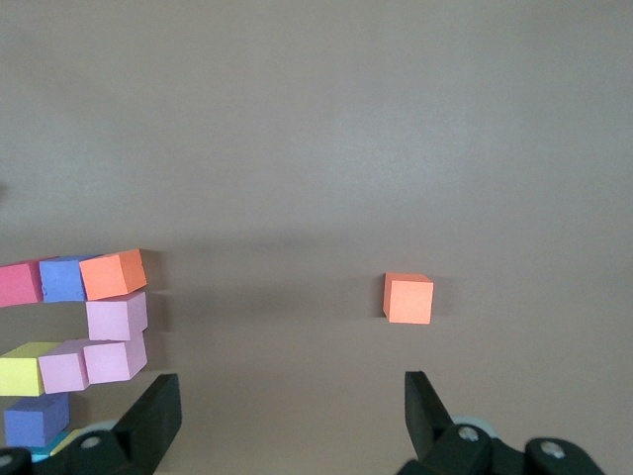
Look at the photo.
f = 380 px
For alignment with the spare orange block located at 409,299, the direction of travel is right.
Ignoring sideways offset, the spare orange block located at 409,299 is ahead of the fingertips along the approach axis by 15 inches.
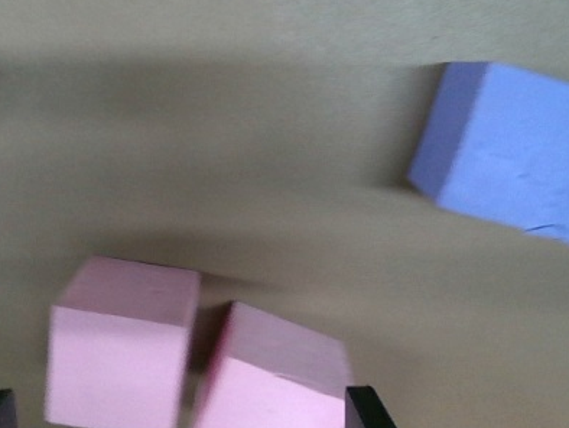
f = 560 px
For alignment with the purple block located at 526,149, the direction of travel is right.
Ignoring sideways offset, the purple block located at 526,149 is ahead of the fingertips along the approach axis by 2 inches.
